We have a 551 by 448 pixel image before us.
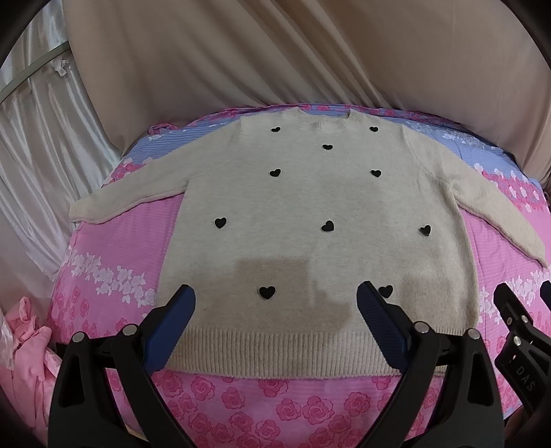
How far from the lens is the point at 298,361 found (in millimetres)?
209

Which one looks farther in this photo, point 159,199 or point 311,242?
point 159,199

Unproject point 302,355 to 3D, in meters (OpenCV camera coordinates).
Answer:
(0.033, 0.154, 0.213)

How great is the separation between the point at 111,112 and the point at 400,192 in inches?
28.98

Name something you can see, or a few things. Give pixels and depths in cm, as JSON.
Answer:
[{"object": "pink floral sheet", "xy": [114, 262], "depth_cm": 31.5}, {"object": "beige knit sweater", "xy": [310, 207], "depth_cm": 32.1}]

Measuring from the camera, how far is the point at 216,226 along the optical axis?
316 mm

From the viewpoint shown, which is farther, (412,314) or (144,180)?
(144,180)

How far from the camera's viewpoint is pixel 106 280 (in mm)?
296

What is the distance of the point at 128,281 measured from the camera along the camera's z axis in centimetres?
29.2

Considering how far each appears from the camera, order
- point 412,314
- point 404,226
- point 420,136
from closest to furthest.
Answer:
point 412,314, point 404,226, point 420,136

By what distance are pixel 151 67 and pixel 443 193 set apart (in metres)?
0.74

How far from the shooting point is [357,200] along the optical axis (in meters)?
0.32

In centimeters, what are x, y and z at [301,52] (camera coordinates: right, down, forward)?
(6.2, -39.1, 36.1)

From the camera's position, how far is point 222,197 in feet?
1.14

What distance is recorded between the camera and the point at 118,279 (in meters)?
0.30

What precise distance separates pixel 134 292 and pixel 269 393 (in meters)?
0.26

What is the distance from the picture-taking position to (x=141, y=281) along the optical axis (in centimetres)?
29.0

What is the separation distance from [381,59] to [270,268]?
19.28 inches
